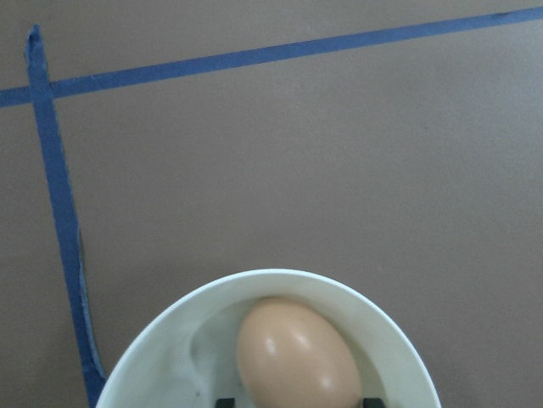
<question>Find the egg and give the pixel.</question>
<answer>(297, 357)</answer>
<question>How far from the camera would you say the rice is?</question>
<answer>This photo doesn't show any rice.</answer>
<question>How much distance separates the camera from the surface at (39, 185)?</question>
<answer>0.18 meters</answer>
